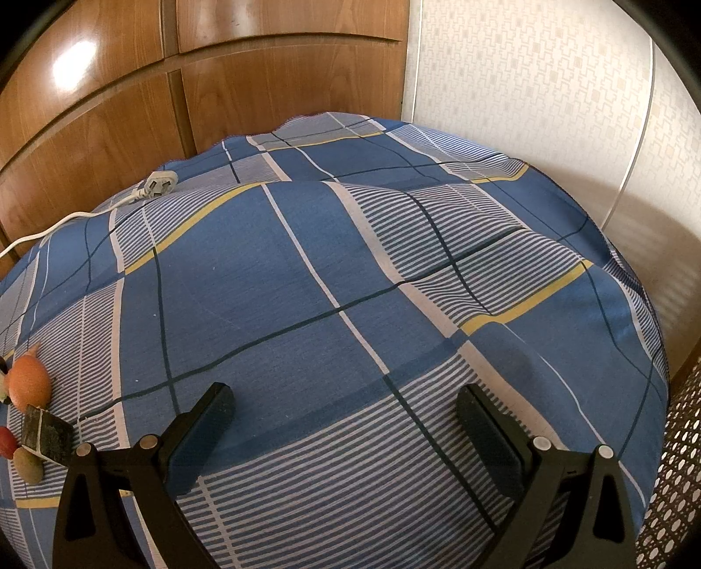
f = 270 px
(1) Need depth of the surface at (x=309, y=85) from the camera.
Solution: around 31.4 cm
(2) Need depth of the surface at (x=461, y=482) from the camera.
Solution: around 8.3 cm
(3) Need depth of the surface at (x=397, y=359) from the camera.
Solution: around 12.0 cm
